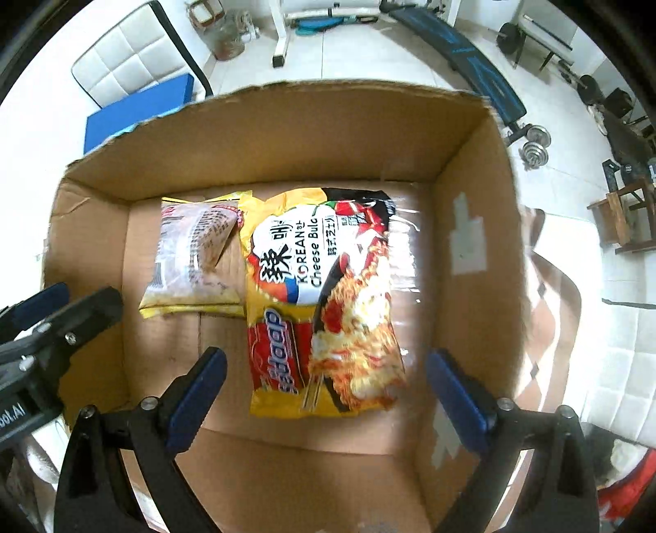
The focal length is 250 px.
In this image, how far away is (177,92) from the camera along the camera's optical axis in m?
0.448

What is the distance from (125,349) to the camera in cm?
18.9

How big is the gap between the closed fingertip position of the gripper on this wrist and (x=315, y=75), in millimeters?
1387

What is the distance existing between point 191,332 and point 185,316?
14 mm

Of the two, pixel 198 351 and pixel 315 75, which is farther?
pixel 315 75

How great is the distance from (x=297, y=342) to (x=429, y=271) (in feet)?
0.338

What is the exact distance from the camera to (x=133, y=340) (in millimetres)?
187

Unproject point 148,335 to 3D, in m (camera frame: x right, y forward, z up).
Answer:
(-0.163, 0.184, -0.053)

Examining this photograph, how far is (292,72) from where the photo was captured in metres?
1.007

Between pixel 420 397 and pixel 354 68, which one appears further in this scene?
pixel 354 68

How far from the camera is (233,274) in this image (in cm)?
17.3

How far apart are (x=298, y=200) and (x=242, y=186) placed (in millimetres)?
54

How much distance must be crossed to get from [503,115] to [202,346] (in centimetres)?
138.2

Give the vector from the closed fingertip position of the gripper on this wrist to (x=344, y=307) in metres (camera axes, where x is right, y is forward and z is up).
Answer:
(0.010, 0.025, 0.018)

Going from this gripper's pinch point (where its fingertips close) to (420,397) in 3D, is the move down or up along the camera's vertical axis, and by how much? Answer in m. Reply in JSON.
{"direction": "down", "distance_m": 0.055}

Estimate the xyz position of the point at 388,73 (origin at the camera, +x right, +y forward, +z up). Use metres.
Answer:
(0.319, 0.941, 1.048)

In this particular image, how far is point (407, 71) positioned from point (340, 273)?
4.560 ft

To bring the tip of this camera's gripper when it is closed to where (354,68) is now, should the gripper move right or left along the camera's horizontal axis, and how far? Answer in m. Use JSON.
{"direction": "right", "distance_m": 0.144}

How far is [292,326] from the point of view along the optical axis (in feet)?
0.514

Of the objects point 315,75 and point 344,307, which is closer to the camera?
point 344,307

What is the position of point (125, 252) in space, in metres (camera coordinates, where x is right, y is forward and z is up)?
(-0.199, 0.191, 0.026)

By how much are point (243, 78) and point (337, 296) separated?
1.539 metres

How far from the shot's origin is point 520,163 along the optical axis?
84.9cm

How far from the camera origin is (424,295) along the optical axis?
0.169m

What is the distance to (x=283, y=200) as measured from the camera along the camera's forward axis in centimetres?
16.3
